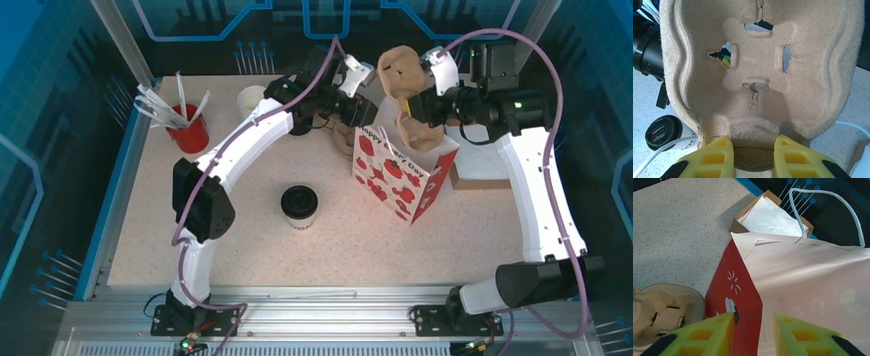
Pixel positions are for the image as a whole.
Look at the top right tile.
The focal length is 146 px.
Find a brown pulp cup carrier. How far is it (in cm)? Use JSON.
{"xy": [759, 48], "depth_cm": 11.6}
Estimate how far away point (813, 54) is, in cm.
9.0
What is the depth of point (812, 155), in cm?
6.6
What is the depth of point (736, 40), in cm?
11.1
